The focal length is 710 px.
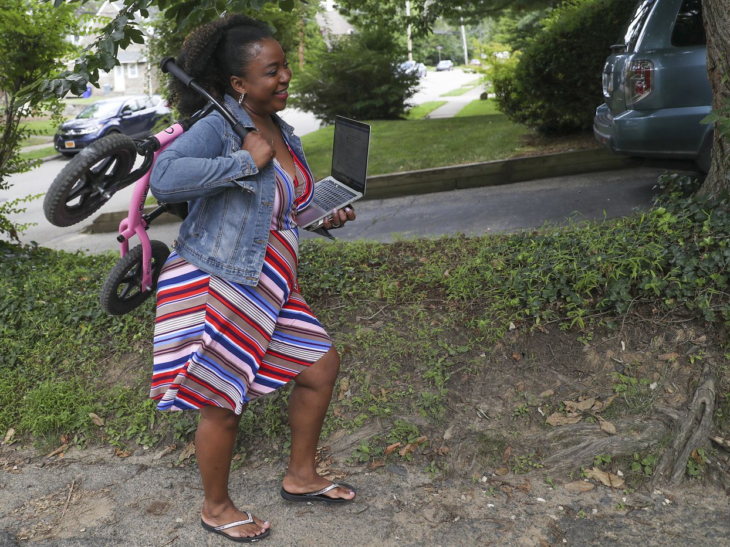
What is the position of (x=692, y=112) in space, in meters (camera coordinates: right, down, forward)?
(2.69, -1.33, 5.79)

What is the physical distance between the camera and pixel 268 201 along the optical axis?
2.76 meters

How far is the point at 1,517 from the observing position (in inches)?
132

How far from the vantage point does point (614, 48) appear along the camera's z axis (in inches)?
256

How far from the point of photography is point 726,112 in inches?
154

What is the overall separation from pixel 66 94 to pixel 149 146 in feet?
6.27

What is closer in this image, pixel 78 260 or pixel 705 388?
pixel 705 388

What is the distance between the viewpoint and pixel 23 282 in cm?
527

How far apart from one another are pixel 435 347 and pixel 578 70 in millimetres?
6636

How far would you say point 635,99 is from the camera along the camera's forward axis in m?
6.03

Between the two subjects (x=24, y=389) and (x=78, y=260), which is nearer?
(x=24, y=389)

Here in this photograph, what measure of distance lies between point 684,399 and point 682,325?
0.42m

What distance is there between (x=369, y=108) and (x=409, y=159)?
244 inches

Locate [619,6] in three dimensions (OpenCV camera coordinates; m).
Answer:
(3.27, -3.43, 9.04)

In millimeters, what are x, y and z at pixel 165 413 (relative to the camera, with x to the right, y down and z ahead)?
(-1125, 789, 3989)

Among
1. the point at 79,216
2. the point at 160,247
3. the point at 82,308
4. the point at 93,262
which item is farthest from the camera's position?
the point at 93,262

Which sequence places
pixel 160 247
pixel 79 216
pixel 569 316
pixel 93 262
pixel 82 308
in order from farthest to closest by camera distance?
pixel 93 262
pixel 82 308
pixel 569 316
pixel 160 247
pixel 79 216

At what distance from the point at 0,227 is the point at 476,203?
4.62 metres

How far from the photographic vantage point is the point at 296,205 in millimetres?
3034

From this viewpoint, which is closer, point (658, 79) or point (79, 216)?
point (79, 216)

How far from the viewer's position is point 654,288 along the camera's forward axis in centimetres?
365

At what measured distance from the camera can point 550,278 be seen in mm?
3961

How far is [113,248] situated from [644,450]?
6.74 m
